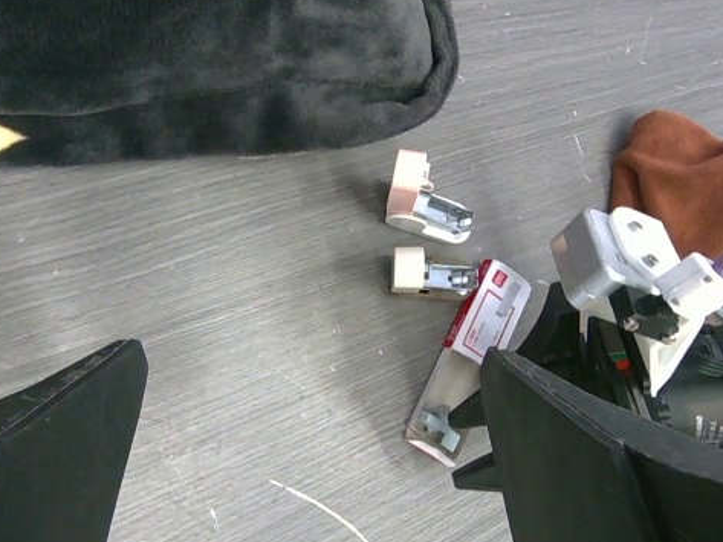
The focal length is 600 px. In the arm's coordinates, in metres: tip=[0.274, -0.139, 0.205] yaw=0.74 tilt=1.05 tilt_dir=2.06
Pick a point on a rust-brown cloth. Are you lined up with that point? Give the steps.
Rust-brown cloth: pixel (694, 180)
Where the gripper would land if lowered straight down: (168, 354)
Error right in the image ≈ 0.371 m
Error up in the image ≈ 0.133 m
Image right, in the arm's axes = (cos(yaw), sin(yaw)) = (cos(0.74), sin(0.74)) = (0.738, 0.674)
Image up, in the arm's axes = (-sin(yaw), cos(yaw)) = (-0.674, 0.738)
Move = error right * image right + error up * image up = 0.371 * (0.738, 0.674) + 0.133 * (-0.674, 0.738) = (0.184, 0.348) m
Target = tip + move = (0.274, -0.139) + (0.184, 0.348) = (0.458, 0.209) m
Distance to move = sqrt(0.184^2 + 0.348^2) = 0.394 m
Lined up (within 0.02 m)? 0.394 >= 0.02, so no
